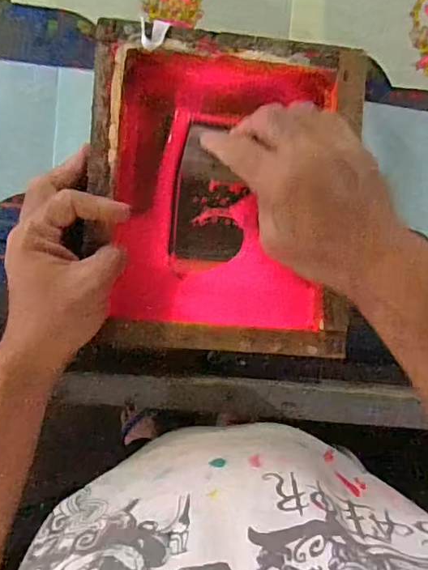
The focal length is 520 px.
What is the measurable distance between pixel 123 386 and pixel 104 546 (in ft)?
0.568

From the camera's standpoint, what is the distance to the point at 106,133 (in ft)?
1.409

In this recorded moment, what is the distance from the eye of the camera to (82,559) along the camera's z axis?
0.310 m

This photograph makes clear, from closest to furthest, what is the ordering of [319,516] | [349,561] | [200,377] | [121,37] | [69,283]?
[349,561], [319,516], [69,283], [121,37], [200,377]

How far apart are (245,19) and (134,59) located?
0.141 metres

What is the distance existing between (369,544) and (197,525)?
0.338 ft

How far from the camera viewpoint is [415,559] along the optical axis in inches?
11.30

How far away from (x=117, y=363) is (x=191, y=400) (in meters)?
0.079

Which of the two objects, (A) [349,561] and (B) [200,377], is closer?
(A) [349,561]

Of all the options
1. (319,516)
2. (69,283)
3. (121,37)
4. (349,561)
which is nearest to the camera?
(349,561)

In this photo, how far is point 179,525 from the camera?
1.042 ft

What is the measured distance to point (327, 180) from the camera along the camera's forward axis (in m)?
0.336

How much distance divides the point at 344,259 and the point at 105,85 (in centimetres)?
24.4

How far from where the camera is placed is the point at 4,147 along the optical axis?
0.464 m

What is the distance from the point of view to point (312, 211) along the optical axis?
0.338 m

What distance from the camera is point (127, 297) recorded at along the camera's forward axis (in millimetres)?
457

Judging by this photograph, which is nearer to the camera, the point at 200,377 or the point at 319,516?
the point at 319,516

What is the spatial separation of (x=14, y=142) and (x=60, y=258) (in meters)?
0.146

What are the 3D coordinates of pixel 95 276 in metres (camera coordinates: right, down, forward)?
(-0.087, -0.006, 0.384)

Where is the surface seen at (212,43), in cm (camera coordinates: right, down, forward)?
(-0.1, -20.1, 43.6)

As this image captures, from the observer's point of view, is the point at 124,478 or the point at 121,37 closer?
the point at 124,478

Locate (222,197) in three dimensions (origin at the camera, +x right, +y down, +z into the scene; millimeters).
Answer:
(8, -79, 471)

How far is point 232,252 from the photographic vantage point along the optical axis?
47.3cm
